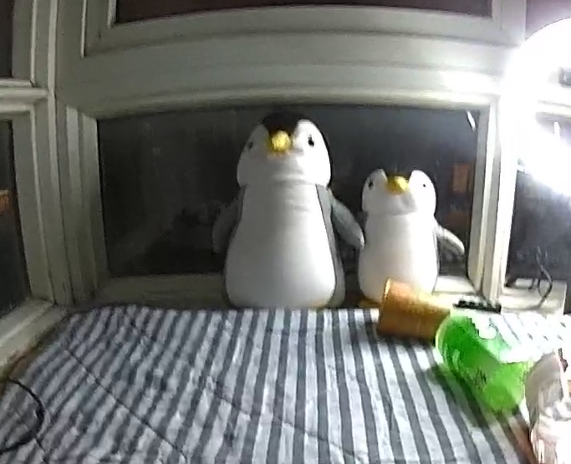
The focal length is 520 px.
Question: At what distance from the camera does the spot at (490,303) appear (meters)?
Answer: Approx. 0.761 m

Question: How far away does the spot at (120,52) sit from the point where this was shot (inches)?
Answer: Approx. 30.6 in

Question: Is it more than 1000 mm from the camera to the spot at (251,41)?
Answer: No

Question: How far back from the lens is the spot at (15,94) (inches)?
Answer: Approx. 27.8 in

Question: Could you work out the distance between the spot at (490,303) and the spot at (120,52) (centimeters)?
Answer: Approx. 72.0 cm

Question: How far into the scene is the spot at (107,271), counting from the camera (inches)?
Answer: Approx. 36.1 in

